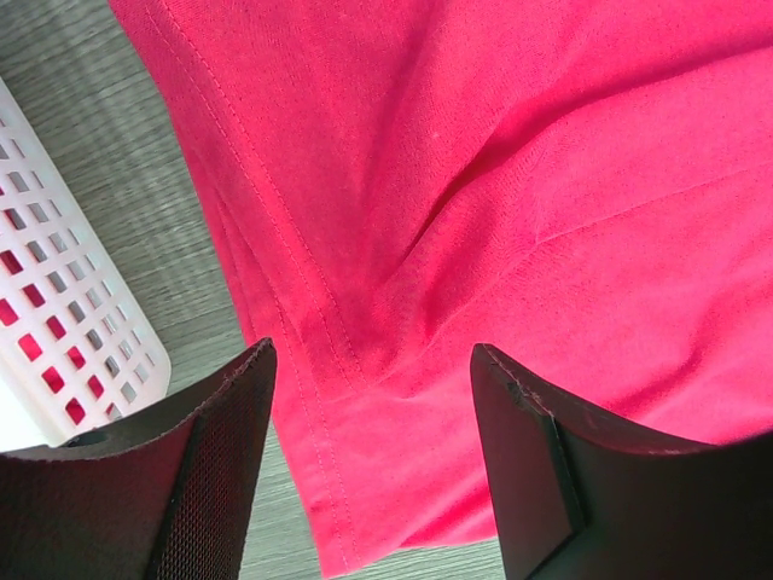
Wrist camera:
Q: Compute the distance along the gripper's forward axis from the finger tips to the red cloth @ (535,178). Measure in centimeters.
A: The red cloth @ (535,178) is 5.1 cm ahead.
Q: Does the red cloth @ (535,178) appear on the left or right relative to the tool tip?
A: I'd say right.
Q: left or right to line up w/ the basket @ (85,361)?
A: Left, no doubt.
